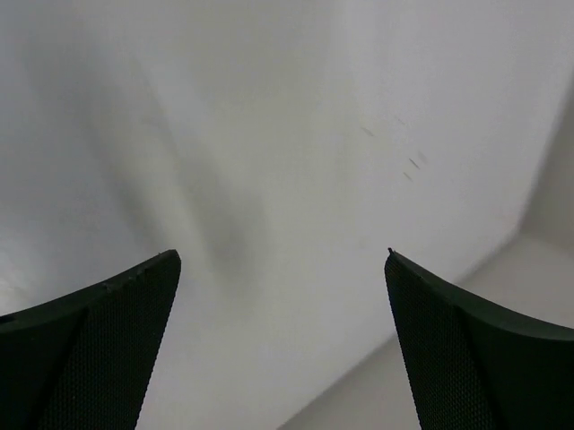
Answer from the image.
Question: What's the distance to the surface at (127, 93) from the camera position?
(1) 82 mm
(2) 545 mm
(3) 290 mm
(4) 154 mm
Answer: 4

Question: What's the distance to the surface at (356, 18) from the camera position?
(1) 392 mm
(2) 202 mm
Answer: 2

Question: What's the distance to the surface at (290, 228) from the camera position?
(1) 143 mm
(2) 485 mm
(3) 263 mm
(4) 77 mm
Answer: 3

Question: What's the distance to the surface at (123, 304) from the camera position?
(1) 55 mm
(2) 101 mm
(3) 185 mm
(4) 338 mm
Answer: 2

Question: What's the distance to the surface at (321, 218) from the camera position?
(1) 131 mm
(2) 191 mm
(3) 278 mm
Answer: 3

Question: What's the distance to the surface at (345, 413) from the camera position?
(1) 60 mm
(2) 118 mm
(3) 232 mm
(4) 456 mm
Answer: 4

